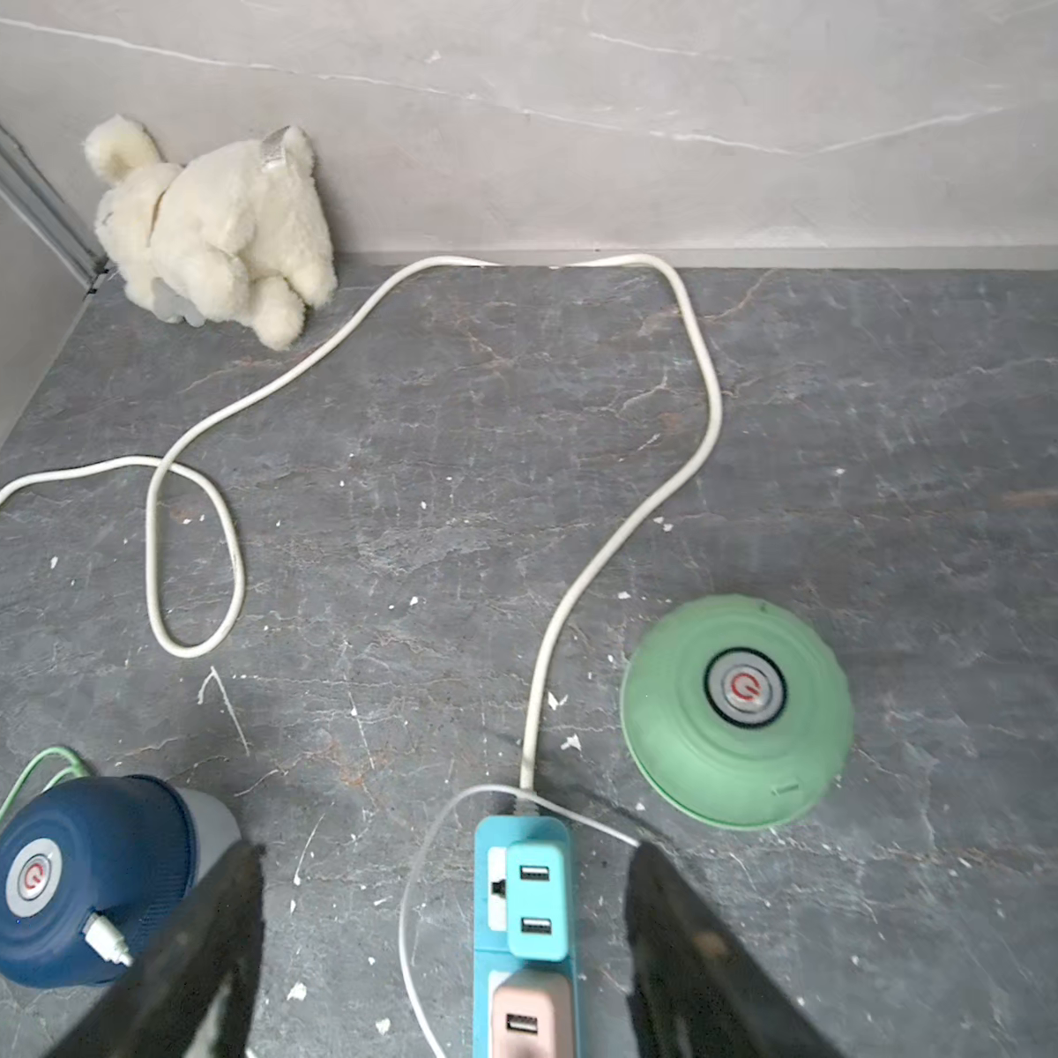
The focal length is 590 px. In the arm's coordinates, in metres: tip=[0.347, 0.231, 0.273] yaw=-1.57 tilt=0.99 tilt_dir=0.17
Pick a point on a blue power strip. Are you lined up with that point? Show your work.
Blue power strip: pixel (489, 960)
Where the gripper would land if it went straight down: (558, 879)
Offset right in the image: about -0.039 m
Offset up in the image: about -0.032 m
Image right, in the arm's axes = (cos(yaw), sin(yaw)) = (cos(-1.57), sin(-1.57)) = (0.001, -1.000)
Image up, in the arm's axes = (-sin(yaw), cos(yaw)) = (1.000, 0.001)
Move = offset right * image right + offset up * image up = -0.039 * (0.001, -1.000) + (-0.032) * (1.000, 0.001) = (-0.032, 0.039) m
Target = tip + move = (0.347, 0.231) + (-0.032, 0.039) = (0.315, 0.270) m
Length of the move = sqrt((-0.032)^2 + 0.039^2) = 0.050 m
Lined up (within 0.02 m)? 0.050 >= 0.02, so no
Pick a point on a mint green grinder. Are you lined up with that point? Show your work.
Mint green grinder: pixel (736, 692)
Where the gripper would land if it went straight down: (558, 879)
Offset right in the image: about 0.076 m
Offset up in the image: about 0.059 m
Image right, in the arm's axes = (cos(yaw), sin(yaw)) = (cos(-1.57), sin(-1.57)) = (0.001, -1.000)
Image up, in the arm's axes = (-sin(yaw), cos(yaw)) = (1.000, 0.001)
Move = offset right * image right + offset up * image up = 0.076 * (0.001, -1.000) + 0.059 * (1.000, 0.001) = (0.059, -0.076) m
Target = tip + move = (0.347, 0.231) + (0.059, -0.076) = (0.406, 0.155) m
Length of the move = sqrt(0.059^2 + (-0.076)^2) = 0.096 m
Lined up (within 0.02 m)? 0.096 >= 0.02, so no
